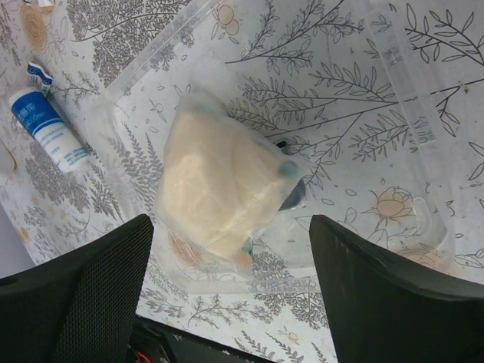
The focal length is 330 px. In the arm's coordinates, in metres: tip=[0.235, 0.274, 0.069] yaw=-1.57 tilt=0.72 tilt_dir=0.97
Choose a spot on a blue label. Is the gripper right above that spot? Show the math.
Blue label: at (34, 113)
Spot straight below the gripper: (275, 188)
Gap right in the image ≈ -0.244 m
Gap up in the image ≈ 0.001 m
Image right, in the arm's axes = (cos(yaw), sin(yaw)) = (cos(-1.57), sin(-1.57)) = (0.001, -1.000)
Image up, in the arm's axes = (-sin(yaw), cos(yaw)) = (1.000, 0.001)
Move = gap right × image right + gap up × image up = -0.244 × (0.001, -1.000) + 0.001 × (1.000, 0.001) = (0.001, 0.244) m
Goal = tip + move = (0.235, 0.274) + (0.001, 0.244) = (0.236, 0.518) m
Length of the move = √(0.001² + 0.244²) = 0.244 m
Lined up (within 0.02 m)? 0.244 ≥ 0.02, so no
